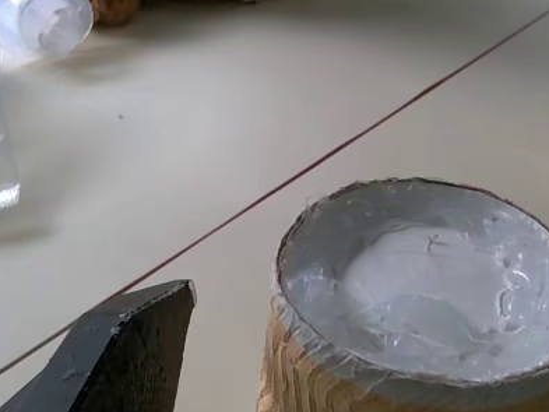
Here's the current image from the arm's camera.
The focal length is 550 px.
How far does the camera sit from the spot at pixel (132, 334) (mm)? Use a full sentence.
The range from the camera to the spot at pixel (132, 334) is 75mm.
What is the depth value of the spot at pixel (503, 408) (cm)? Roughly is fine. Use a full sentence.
From where the picture was taken, the spot at pixel (503, 408) is about 8cm away.
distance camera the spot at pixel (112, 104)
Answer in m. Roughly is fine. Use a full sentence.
The z-distance from the camera to the spot at pixel (112, 104) is 0.33m.
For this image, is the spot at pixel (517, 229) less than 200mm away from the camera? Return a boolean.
True
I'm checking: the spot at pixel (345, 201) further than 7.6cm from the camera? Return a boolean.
True
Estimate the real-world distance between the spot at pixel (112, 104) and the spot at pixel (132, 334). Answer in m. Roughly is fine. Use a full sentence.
The distance separating the spot at pixel (112, 104) and the spot at pixel (132, 334) is roughly 0.27m.
